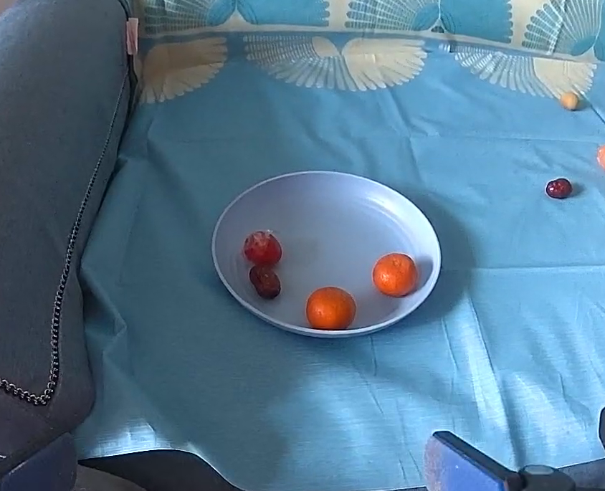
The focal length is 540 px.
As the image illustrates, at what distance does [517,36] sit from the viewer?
781mm

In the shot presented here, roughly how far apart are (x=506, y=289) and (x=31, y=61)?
0.515m

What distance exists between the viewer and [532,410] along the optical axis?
370 millimetres

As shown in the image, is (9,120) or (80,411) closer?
(80,411)

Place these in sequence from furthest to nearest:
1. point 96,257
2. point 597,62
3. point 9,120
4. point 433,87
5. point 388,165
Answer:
point 597,62 → point 433,87 → point 388,165 → point 96,257 → point 9,120

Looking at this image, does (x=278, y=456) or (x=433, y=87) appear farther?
(x=433, y=87)

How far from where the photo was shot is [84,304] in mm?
425

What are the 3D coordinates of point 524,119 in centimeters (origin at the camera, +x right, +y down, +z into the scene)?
(30.0, -17.5, 66.5)

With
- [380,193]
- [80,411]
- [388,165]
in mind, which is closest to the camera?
[80,411]

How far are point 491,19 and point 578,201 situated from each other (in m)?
0.372

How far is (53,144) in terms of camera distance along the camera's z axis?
0.444 meters

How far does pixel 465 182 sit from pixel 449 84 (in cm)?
21.6

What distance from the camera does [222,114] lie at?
657mm

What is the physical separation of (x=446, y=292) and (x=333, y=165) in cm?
20.5

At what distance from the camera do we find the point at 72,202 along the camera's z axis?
450 millimetres

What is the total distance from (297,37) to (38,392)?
2.081 ft

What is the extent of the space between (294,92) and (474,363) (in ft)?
1.456

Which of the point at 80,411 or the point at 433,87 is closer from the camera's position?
the point at 80,411

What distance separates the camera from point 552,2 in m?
0.745

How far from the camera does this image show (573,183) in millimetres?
575

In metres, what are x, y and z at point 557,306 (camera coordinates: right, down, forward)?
(0.233, 0.049, 0.445)

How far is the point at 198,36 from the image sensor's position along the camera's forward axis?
741mm

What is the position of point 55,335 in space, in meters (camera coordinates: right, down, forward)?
(-0.178, 0.063, 0.352)
